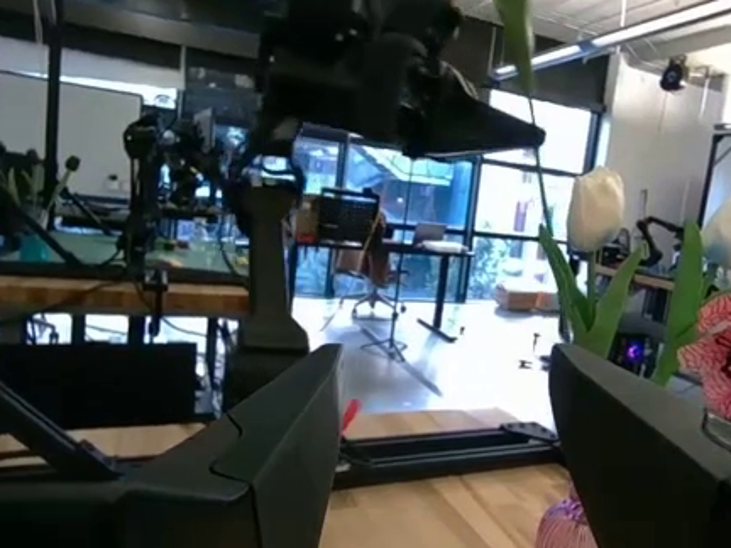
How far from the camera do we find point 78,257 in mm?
1531

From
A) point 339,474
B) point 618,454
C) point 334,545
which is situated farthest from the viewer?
point 339,474

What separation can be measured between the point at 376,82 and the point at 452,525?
1.365 feet

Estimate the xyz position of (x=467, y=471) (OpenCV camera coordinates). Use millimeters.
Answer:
(120, 229, 630)

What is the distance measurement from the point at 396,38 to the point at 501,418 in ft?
1.952

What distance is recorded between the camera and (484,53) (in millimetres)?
4827

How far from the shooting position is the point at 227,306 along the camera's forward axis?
1.503m

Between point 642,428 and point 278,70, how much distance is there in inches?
15.39

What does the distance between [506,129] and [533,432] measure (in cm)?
47.7

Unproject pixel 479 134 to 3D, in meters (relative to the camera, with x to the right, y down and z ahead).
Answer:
(0.078, -0.094, 0.367)

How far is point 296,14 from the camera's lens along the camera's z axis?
39.9cm

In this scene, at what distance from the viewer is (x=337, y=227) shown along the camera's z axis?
4.127 metres

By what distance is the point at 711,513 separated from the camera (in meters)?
0.058

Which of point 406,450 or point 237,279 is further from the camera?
point 237,279

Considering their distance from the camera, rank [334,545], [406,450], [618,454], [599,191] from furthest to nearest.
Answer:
[406,450], [334,545], [599,191], [618,454]

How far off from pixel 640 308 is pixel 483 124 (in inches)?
150.95

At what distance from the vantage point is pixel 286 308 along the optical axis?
56.4 cm

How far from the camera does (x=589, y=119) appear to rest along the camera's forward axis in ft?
16.520

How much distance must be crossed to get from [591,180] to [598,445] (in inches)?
10.23

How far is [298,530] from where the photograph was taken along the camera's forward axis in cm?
7.6

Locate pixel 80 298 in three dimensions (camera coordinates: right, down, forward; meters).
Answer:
(-0.703, 0.061, 1.413)

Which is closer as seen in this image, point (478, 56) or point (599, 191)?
point (599, 191)

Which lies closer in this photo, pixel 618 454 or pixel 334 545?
pixel 618 454
